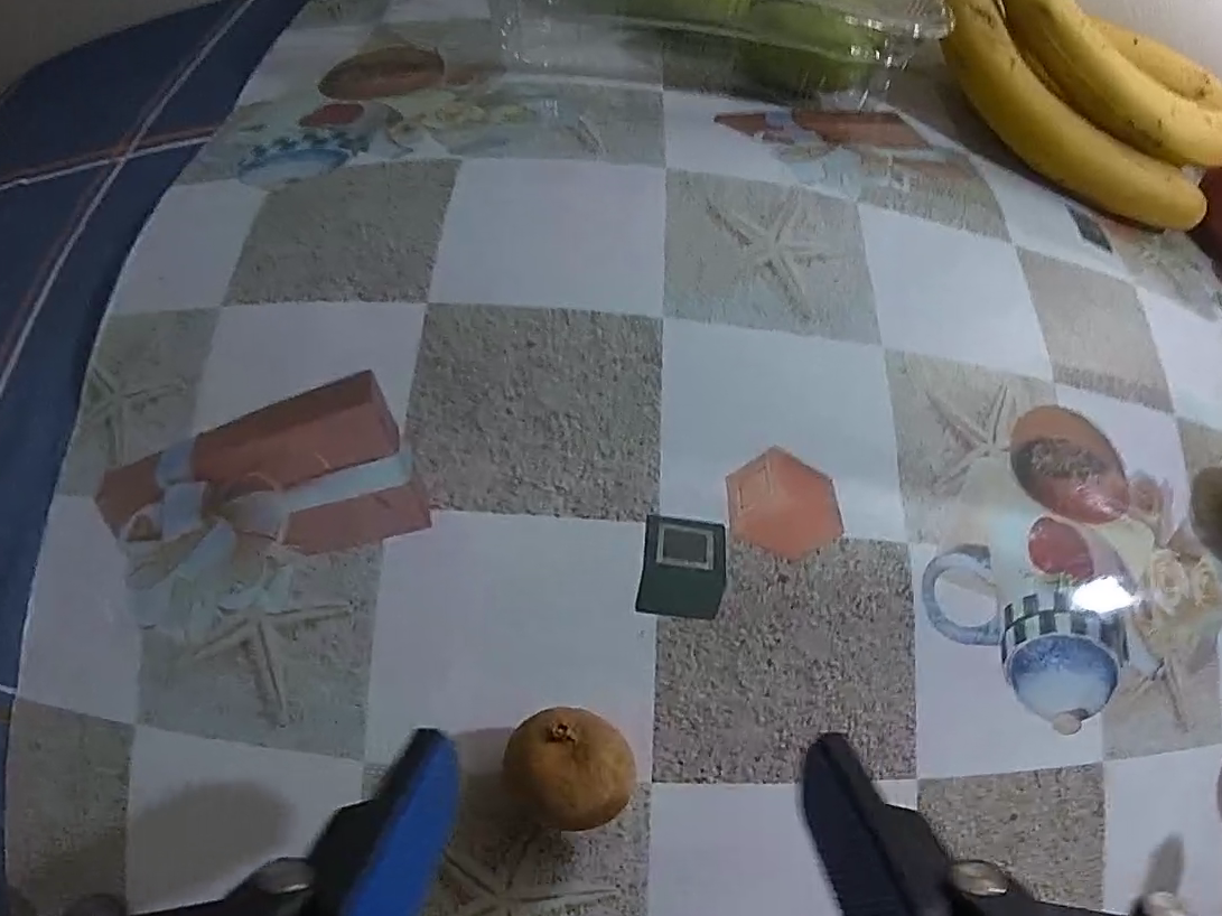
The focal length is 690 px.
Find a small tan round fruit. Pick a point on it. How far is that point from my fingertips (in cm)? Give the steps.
Where the fingertips would meet: pixel (621, 739), depth ~ 13.1 cm
Small tan round fruit: pixel (569, 764), depth ~ 13.0 cm
Forward = object depth - fingertip depth = 13.0 - 13.1 = -0.1 cm
Right of the fingertips ~ -1.0 cm
Down from the fingertips ~ 0.5 cm
Straight-line distance = sqrt(forward**2 + right**2 + down**2) = sqrt((-0.1)**2 + (-1.0)**2 + 0.5**2) = 1.1 cm
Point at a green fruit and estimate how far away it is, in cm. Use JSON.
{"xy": [800, 47], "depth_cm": 20.6}
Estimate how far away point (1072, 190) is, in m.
0.23
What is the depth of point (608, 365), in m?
0.18
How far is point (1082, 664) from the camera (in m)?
0.17
